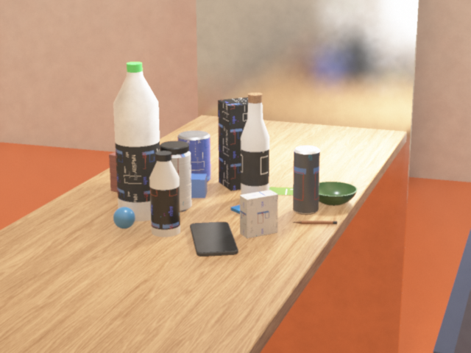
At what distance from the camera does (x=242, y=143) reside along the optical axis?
1.811 metres

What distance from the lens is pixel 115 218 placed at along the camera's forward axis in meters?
1.679

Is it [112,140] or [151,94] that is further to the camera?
[112,140]

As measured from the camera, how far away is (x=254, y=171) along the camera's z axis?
1812 mm

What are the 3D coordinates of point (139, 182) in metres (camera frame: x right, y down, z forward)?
(-0.189, 0.012, 1.714)

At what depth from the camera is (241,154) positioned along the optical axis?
1.821 m

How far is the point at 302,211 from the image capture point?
5.789 feet

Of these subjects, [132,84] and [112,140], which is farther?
[112,140]

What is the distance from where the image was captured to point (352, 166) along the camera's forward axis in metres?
2.097

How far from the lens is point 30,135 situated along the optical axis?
5.756m

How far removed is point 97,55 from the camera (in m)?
5.438

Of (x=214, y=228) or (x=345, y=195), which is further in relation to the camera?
(x=345, y=195)

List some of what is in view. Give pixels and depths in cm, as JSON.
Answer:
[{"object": "box", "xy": [258, 214], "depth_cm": 164.1}, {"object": "bowl", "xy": [335, 193], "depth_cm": 187.4}]

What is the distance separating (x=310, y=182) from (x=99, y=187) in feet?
1.636

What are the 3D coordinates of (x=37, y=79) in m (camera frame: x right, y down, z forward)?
(-1.283, -0.626, 5.620)

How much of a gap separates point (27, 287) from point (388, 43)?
1321 mm

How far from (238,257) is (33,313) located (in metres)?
0.387

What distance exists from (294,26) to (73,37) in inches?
128.35
